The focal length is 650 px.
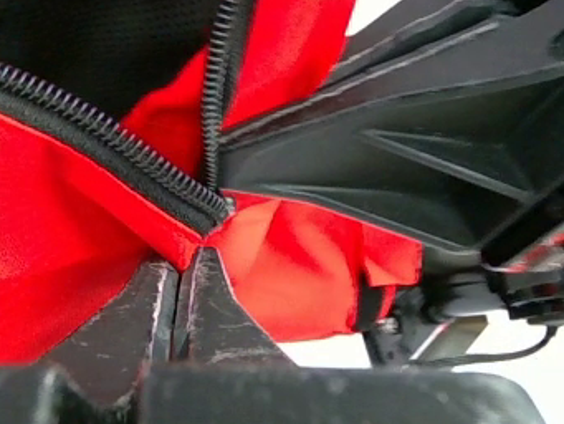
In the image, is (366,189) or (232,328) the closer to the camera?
(232,328)

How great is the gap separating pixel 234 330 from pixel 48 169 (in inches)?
2.24

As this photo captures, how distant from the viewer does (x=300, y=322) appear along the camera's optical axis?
35.9cm

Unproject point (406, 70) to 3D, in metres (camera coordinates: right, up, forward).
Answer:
(0.025, 0.029, 0.137)

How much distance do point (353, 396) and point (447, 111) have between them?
123 mm

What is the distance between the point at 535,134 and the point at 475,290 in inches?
13.94

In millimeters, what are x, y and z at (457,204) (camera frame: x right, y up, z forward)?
(45, 2, 176)

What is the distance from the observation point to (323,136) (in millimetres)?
142

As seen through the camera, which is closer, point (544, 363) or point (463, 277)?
point (463, 277)

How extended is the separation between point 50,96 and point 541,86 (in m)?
0.107

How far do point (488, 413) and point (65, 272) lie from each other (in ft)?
0.402

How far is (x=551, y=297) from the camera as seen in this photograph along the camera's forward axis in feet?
1.454

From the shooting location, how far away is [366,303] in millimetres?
390

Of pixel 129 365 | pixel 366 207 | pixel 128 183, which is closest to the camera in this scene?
pixel 129 365

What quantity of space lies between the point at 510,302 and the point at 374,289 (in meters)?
0.130

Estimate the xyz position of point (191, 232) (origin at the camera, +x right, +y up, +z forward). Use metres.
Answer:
(-0.019, -0.004, 0.132)

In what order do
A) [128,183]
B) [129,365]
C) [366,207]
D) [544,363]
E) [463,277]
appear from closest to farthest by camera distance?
[129,365], [128,183], [366,207], [463,277], [544,363]

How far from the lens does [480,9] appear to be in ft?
0.452

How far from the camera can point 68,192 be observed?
0.429 feet

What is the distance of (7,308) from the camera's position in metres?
0.137

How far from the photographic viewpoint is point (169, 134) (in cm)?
14.2

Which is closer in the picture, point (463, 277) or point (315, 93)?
point (315, 93)

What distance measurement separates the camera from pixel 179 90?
13.8cm
